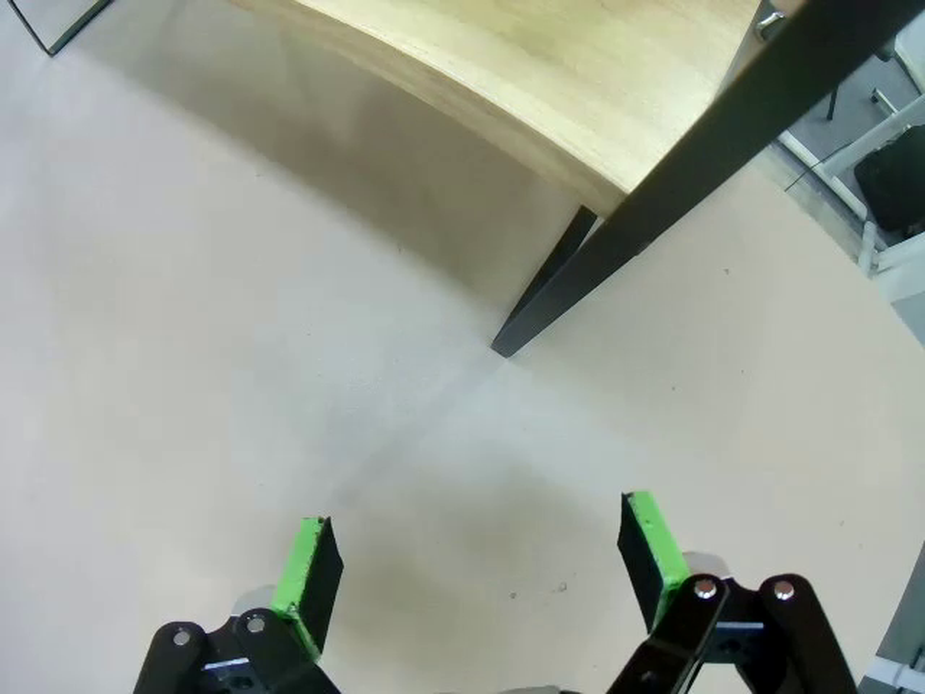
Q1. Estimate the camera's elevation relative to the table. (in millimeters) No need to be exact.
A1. About 254 mm.

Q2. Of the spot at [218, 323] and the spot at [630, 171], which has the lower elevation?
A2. The spot at [218, 323].

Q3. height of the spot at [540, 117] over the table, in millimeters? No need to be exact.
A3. About 159 mm.

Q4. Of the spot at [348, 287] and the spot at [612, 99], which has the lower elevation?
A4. The spot at [348, 287].

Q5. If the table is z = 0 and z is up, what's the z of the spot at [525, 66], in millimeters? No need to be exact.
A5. About 160 mm.

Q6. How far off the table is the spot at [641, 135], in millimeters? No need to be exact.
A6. About 161 mm.

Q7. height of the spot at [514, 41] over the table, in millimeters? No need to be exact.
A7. About 161 mm.

